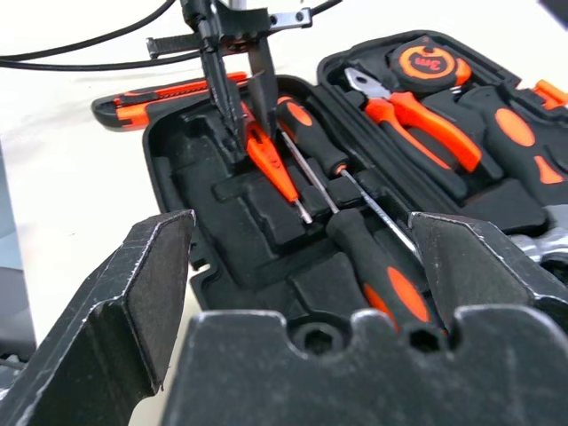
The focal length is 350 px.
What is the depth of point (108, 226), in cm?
24.2
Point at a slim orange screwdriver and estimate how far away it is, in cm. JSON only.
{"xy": [261, 150], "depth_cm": 24.2}
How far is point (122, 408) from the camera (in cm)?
6.2
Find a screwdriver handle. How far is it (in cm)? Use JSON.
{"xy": [298, 123], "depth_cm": 26.1}
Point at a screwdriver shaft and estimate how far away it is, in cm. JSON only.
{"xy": [382, 213], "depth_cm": 22.2}
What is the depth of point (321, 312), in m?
0.18
